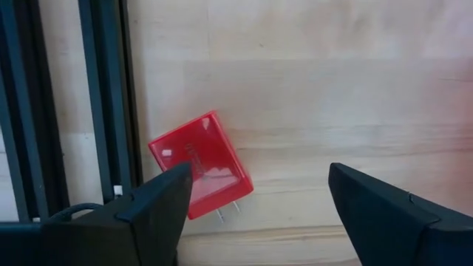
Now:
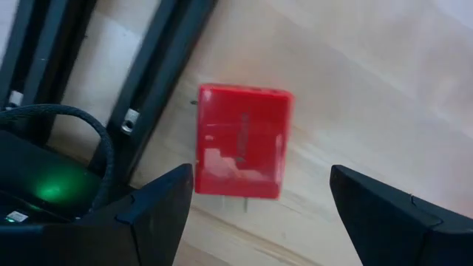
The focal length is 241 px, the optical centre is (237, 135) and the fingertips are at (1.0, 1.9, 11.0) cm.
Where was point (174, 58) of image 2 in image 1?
[121, 132]
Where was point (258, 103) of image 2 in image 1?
[192, 130]
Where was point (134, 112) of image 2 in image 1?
[117, 186]
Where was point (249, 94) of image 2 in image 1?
[182, 128]
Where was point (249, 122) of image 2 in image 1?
[194, 147]
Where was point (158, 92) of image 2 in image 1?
[125, 162]
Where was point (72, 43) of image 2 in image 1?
[56, 165]
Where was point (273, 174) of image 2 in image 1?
[237, 173]
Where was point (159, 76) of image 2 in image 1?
[119, 151]
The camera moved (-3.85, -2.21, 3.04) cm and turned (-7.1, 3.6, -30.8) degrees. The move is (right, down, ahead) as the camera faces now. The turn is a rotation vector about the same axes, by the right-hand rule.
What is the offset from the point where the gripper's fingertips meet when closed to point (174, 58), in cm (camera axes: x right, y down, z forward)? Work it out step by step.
Same point in image 1: (121, 132)
Lens distortion: small
Corrected for the turn = (121, 132) rotated by (7.1, -3.6, 30.8) degrees = (126, 36)
Disparity in x = 126 - 174 = -48 px
Pixels from centre = 126 - 237 = -111 px
Depth = (focal length · move right - pixels from centre · move ahead) / disparity = (241 · (-3.85) - (-111) · 3.04) / (-48) = (-927.85 - (-337.44)) / (-48) = -590.41 / (-48) = 12.3 cm
Right of the camera = (x - centre x) · depth / focal length = (174 - 237) · 12.3 / 241 = -3.2 cm
Down from the camera = (y - centre y) · depth / focal length = (58 - 135) · 12.3 / 241 = -3.9 cm
From the fingertips = (right, down, depth) - fingertips = (-3.2, -3.9, 12.3) - (1.0, 1.9, 11.0) = (-4.2, -5.8, 1.3) cm
Would the fingertips close on that exact spot? no
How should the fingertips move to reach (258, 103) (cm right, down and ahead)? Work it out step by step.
Same point in image 1: (192, 130)
Lens distortion: small
Corrected for the turn = (192, 130) rotated by (7.1, -3.6, 30.8) degrees = (193, 74)
Disparity in x = 193 - 258 = -65 px
Pixels from centre = 193 - 237 = -44 px
Depth = (focal length · move right - pixels from centre · move ahead) / disparity = (241 · (-3.85) - (-44) · 3.04) / (-65) = (-927.85 - (-133.76)) / (-65) = -794.09 / (-65) = 12.2 cm
Right of the camera = (x - centre x) · depth / focal length = (258 - 237) · 12.2 / 241 = 1.1 cm
Down from the camera = (y - centre y) · depth / focal length = (103 - 135) · 12.2 / 241 = -1.6 cm
From the fingertips = (right, down, depth) - fingertips = (1.1, -1.6, 12.2) - (1.0, 1.9, 11.0) = (0.1, -3.5, 1.2) cm
Would the fingertips close on that exact spot? no
